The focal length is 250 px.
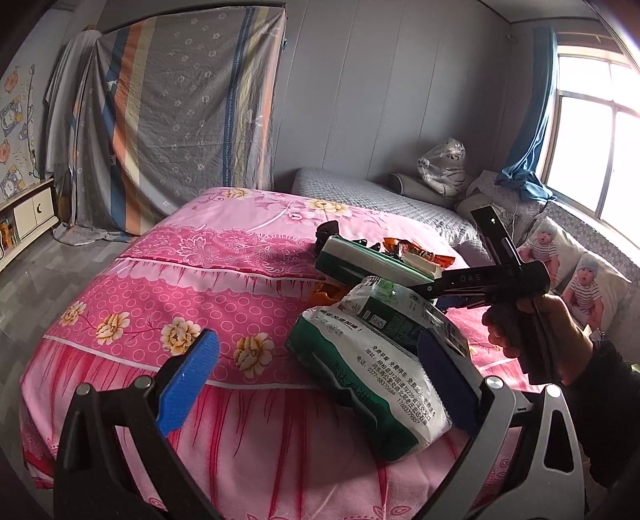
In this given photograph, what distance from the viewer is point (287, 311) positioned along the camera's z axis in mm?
291

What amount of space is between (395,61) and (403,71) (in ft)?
0.372

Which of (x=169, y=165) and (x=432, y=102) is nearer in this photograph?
(x=169, y=165)

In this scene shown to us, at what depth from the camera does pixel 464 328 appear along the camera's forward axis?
0.309 metres

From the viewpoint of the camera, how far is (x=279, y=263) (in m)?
0.391

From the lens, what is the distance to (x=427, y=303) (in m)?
0.227

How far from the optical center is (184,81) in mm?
1018

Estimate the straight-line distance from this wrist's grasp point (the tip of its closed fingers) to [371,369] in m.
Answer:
0.061

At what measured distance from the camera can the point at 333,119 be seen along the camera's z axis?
1.742m

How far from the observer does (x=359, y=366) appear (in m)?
0.162

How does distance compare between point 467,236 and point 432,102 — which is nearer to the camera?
point 467,236

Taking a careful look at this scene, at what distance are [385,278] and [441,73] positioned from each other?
7.741ft

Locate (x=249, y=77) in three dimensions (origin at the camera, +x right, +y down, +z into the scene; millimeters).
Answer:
(-408, -1055, 1086)

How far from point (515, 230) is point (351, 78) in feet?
5.589

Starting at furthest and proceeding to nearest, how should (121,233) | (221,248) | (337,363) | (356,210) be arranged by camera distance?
(121,233)
(356,210)
(221,248)
(337,363)

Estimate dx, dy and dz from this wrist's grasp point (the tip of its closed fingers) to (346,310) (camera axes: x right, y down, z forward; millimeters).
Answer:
(24, 11, 90)

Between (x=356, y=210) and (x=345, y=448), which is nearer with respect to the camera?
(x=345, y=448)

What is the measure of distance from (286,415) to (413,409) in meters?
0.104

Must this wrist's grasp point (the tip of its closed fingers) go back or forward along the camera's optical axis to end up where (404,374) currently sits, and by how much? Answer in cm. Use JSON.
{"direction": "forward", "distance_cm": 2.0}

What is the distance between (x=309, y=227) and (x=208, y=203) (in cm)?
26.2

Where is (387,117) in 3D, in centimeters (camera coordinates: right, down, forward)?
(56.5, -119.5, 176.6)

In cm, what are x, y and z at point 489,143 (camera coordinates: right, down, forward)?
(176.8, -121.4, 190.5)

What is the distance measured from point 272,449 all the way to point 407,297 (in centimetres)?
18.1

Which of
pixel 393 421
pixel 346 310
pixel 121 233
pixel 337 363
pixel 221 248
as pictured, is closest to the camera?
pixel 393 421

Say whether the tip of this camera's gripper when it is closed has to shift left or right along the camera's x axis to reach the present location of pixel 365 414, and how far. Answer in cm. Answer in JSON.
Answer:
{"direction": "right", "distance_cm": 3.4}

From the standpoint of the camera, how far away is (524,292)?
0.176 metres

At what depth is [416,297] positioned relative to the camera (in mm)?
230
